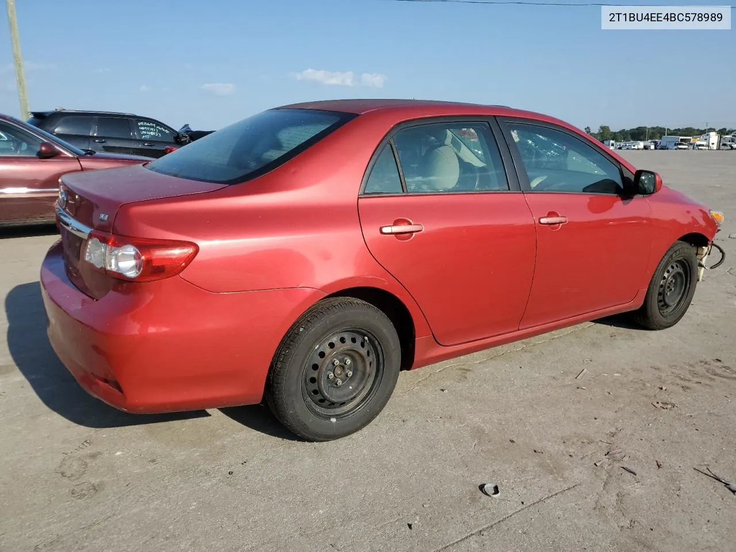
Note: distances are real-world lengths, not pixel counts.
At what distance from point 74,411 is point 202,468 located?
0.90 m

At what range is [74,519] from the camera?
7.81ft

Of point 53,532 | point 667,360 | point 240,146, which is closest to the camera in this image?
point 53,532

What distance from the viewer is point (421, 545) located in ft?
7.64

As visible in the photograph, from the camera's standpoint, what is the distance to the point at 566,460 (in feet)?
9.66

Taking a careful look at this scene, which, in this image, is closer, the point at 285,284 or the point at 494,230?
the point at 285,284

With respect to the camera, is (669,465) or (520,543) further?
(669,465)

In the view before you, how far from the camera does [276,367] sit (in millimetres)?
2758

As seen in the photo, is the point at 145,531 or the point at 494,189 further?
the point at 494,189

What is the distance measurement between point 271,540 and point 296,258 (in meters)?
1.14

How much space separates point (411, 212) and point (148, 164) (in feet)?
5.38

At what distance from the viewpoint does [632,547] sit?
7.77 ft

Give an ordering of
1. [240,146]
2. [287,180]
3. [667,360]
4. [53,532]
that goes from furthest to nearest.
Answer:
[667,360]
[240,146]
[287,180]
[53,532]

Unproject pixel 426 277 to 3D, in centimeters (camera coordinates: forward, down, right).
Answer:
(313, 1, 30)

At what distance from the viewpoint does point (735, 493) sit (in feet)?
8.94

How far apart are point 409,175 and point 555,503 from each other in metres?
1.70

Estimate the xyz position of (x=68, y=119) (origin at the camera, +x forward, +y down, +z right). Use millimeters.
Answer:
(11500, -2937, -5611)

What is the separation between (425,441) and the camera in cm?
306

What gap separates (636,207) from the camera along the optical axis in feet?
13.7

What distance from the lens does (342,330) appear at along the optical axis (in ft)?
9.57

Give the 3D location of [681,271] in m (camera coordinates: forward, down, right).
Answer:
(4.75, -0.04, 2.43)

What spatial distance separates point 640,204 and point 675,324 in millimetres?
1305

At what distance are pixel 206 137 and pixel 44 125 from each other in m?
9.36
